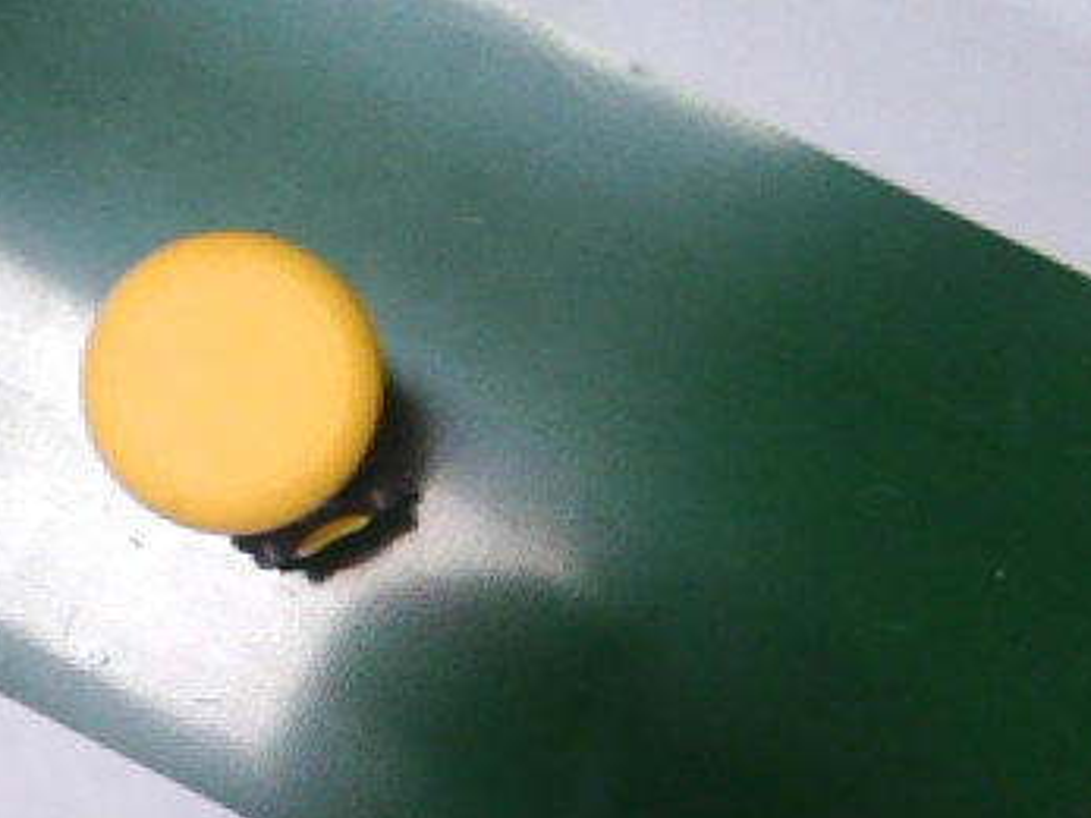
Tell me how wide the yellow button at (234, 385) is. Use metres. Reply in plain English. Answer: The yellow button at (234, 385) is roughly 0.036 metres across.
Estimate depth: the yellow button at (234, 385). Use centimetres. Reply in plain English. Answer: The yellow button at (234, 385) is at a depth of 18.6 centimetres.
